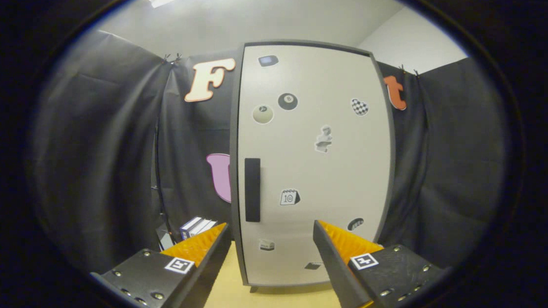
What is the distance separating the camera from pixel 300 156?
0.32 meters

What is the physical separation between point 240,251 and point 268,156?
0.27m

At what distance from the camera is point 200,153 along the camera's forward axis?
76.7 centimetres

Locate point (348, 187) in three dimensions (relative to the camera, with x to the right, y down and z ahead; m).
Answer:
(0.164, 0.084, 0.321)

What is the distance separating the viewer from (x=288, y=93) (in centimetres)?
32.5

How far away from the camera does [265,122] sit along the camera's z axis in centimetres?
32.3

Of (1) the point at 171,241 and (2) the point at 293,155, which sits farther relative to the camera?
(1) the point at 171,241

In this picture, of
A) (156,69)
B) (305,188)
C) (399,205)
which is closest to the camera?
(305,188)

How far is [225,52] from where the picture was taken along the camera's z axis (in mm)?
783

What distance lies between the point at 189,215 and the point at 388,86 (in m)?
1.50

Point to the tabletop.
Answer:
[248,305]

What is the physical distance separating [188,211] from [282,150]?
0.75 m

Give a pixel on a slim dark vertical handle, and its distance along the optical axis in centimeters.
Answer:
(252,189), 30.5 centimeters

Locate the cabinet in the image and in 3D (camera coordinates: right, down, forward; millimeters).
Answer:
[310,166], at (75, 28, 322)

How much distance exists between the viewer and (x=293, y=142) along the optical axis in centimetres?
32.3

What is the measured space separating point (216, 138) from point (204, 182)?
0.870ft

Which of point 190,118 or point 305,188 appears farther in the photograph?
point 190,118

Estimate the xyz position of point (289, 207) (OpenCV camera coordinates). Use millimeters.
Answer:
(32, 128, 322)

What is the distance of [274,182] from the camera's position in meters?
0.32

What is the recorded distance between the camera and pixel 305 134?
0.32 m
